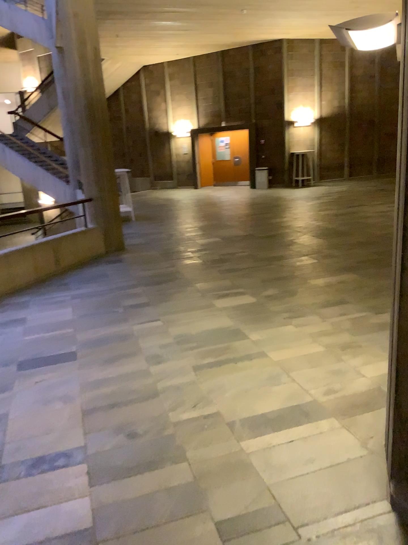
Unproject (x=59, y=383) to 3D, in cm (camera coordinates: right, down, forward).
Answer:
(-104, 84, 326)

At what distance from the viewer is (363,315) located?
4.12 metres

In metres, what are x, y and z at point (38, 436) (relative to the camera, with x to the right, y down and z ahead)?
(-0.97, 1.00, 2.65)

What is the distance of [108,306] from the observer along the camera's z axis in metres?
4.81

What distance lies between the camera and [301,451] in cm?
237

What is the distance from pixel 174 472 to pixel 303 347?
165cm

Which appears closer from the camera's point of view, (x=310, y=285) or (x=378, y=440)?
(x=378, y=440)

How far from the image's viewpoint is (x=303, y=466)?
88.9 inches

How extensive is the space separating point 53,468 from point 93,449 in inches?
9.0

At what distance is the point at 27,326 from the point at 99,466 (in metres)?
2.43

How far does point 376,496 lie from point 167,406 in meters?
1.31

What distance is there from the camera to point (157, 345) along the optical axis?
3.79m

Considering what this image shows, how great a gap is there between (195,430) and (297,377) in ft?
2.90

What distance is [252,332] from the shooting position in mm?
3928

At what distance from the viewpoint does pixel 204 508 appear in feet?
6.70

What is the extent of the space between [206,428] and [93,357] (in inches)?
53.7

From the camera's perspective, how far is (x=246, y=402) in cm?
286

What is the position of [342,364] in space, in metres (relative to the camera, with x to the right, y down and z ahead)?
(1.00, 0.70, 3.25)

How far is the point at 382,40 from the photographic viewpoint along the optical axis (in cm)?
282
